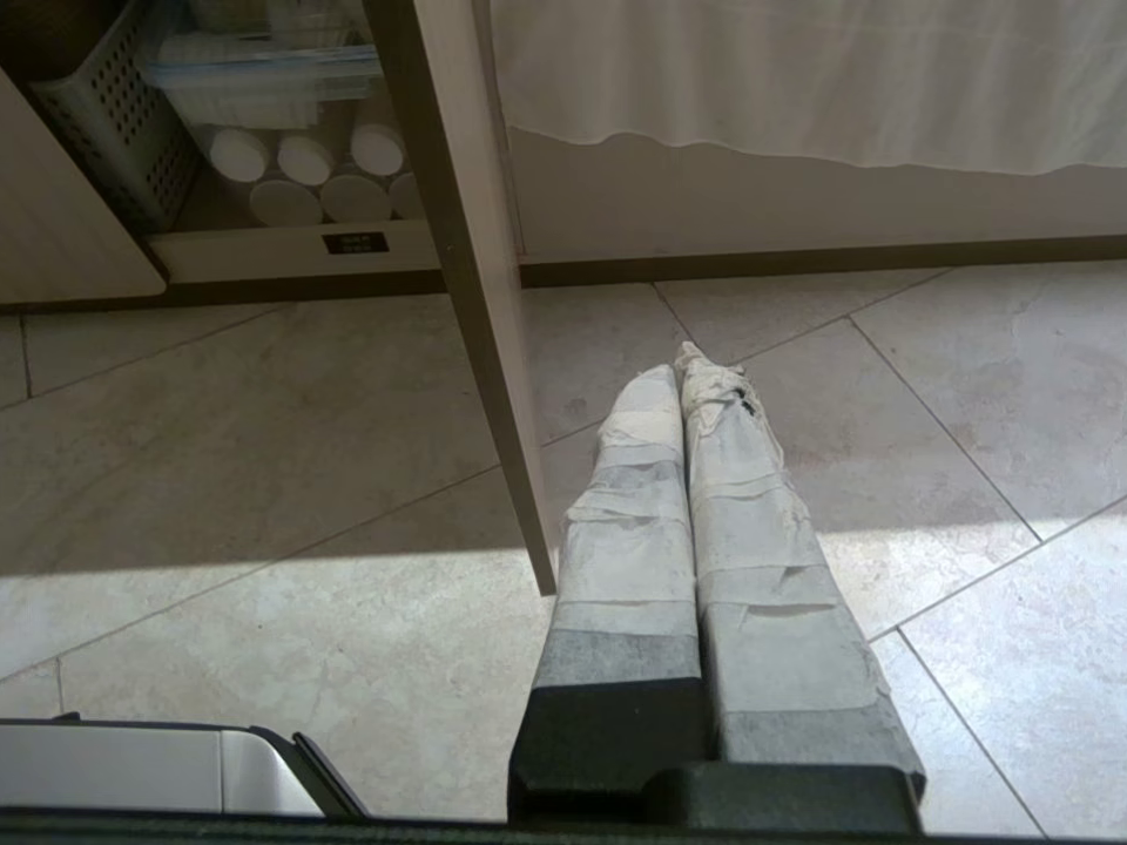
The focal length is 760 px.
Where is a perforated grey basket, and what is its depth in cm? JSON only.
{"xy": [112, 113], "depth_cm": 79.3}
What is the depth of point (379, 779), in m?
0.66
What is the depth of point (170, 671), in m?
0.71
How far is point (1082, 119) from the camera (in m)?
0.74
